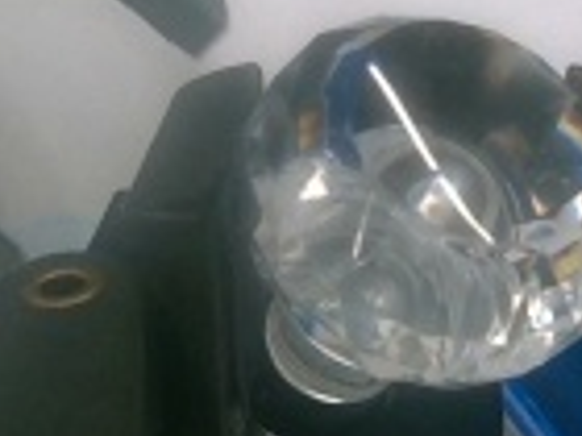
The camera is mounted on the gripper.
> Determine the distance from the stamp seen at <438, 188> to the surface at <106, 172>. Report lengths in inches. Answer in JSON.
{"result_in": 8.9}
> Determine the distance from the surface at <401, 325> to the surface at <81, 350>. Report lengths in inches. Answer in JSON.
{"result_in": 1.1}
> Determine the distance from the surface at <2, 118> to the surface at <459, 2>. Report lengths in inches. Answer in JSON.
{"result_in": 7.3}
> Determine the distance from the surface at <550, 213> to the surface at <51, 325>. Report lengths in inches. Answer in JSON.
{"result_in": 1.7}
